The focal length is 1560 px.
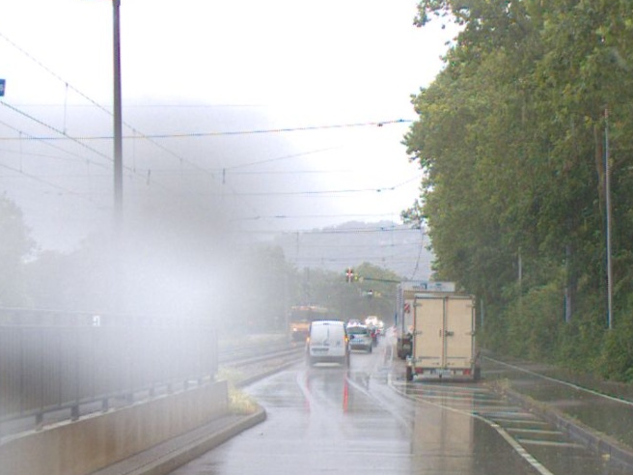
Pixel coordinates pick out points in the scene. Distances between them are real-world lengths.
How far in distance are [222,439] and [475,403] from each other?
90.6 feet

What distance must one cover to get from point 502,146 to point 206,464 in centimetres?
3910

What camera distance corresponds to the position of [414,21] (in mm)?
53626

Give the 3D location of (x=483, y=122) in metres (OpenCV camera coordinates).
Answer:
(7.05, -4.62, 65.63)

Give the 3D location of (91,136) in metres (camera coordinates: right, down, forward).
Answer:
(-4.14, -1.76, 29.35)

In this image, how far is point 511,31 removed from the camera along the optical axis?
53513mm

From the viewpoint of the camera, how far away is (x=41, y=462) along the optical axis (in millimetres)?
12866

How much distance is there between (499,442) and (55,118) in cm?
1497

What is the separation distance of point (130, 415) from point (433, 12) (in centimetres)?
3824

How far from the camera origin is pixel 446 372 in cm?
4782

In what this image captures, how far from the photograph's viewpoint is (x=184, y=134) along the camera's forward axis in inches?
1161

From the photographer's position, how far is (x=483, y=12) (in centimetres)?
5166

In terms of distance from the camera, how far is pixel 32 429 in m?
13.0

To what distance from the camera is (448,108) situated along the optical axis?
75.4 meters

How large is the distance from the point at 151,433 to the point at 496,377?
29432mm

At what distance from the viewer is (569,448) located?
38957mm

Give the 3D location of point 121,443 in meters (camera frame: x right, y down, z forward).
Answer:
(-2.04, 2.06, 16.43)
